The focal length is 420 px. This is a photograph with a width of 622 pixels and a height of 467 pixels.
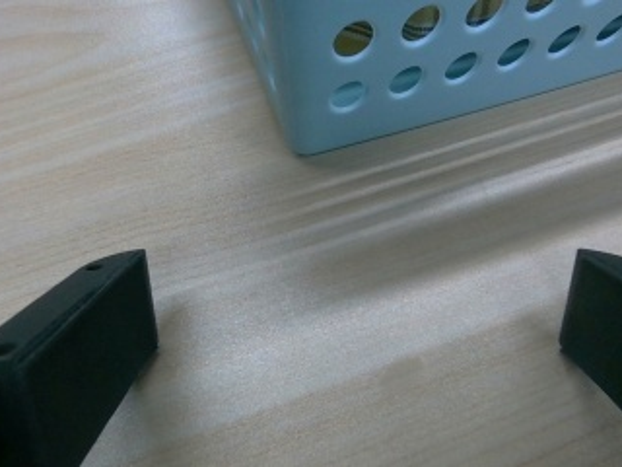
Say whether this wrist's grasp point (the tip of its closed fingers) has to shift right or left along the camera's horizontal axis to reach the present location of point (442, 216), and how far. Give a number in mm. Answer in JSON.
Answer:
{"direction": "right", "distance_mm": 32}

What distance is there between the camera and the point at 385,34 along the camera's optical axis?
0.389 ft

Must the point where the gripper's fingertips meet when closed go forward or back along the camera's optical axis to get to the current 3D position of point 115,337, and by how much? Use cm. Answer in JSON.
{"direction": "back", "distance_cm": 3.2}

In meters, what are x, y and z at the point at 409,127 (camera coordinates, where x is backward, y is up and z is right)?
(-0.159, 0.040, 0.037)

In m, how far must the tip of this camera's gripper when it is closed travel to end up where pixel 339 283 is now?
0.023

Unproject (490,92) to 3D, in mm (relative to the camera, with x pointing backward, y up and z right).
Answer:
(-155, 53, 67)

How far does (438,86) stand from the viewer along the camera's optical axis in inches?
5.68

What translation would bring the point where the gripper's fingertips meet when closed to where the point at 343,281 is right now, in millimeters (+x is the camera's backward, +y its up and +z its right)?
(-22, -8, -3)

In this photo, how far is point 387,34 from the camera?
0.389 ft

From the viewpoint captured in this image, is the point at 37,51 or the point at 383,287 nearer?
the point at 383,287

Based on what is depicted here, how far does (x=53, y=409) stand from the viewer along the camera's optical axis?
2.50 inches

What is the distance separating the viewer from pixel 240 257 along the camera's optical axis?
0.140 metres

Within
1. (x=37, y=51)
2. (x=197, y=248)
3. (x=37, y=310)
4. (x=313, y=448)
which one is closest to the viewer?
(x=37, y=310)

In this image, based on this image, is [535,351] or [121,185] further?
[121,185]

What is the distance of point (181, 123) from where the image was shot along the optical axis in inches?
6.56

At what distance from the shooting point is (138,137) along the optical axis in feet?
0.539

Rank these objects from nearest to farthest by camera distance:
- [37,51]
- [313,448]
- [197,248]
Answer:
[313,448] → [197,248] → [37,51]

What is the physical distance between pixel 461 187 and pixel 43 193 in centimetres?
15.0

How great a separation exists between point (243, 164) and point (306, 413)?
88 millimetres

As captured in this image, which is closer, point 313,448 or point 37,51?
point 313,448

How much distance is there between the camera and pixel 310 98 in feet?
0.430

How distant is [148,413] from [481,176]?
132mm

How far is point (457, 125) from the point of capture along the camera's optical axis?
161mm

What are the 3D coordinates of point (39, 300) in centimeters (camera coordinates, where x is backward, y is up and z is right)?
(-7.2, -1.1, -4.6)

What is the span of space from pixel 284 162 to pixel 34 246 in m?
0.090

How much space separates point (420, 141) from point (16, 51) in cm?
18.0

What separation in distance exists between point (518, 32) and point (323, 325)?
112 mm
